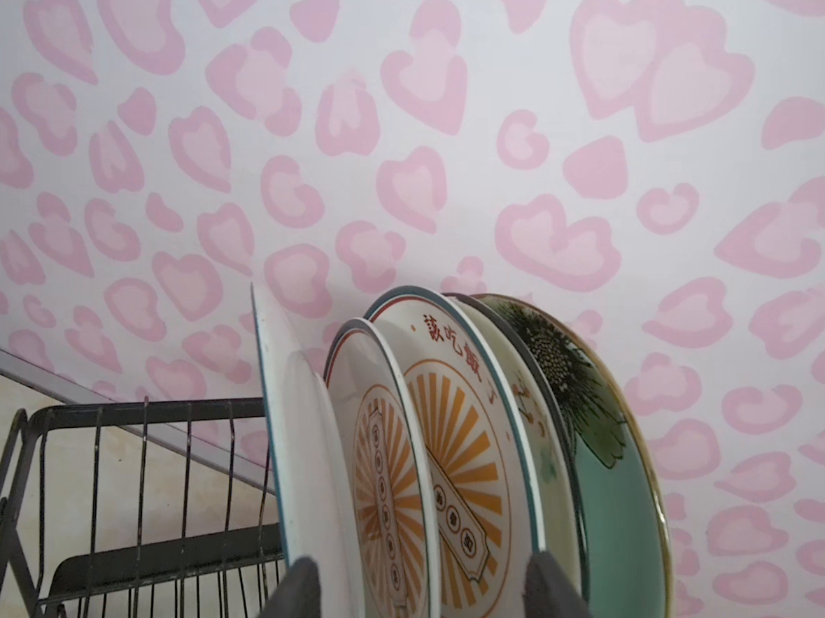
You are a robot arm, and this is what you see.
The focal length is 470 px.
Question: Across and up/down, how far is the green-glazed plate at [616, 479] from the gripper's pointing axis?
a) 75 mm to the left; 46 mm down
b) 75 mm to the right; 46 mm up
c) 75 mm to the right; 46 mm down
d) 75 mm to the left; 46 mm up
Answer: c

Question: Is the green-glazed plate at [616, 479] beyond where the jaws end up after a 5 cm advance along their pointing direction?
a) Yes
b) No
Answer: a

